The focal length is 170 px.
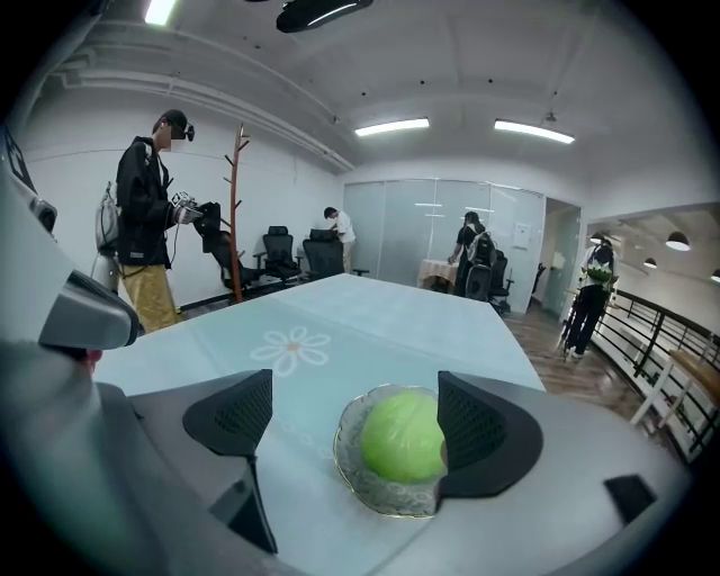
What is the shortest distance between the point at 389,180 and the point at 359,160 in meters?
0.928

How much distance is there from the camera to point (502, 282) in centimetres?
247.0

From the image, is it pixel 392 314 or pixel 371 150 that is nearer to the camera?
pixel 392 314

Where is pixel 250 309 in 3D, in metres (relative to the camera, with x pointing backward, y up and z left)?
(-0.447, -0.062, 0.325)

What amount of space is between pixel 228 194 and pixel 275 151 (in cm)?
111.9

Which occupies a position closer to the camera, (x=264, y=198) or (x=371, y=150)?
(x=264, y=198)

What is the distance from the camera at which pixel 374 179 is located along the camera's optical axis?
3.306 metres

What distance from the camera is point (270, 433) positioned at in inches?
5.93

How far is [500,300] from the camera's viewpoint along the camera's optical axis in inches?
103.59

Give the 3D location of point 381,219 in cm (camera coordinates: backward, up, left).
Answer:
(-345.4, 148.3, -46.5)

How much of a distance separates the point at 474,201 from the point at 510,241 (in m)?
1.001

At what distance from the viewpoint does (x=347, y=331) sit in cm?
39.6

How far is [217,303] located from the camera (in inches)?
80.62

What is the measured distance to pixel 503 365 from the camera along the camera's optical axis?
280 millimetres

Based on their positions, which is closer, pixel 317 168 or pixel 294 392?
pixel 294 392

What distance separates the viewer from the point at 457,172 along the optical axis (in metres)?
2.608

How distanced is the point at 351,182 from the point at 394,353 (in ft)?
13.564
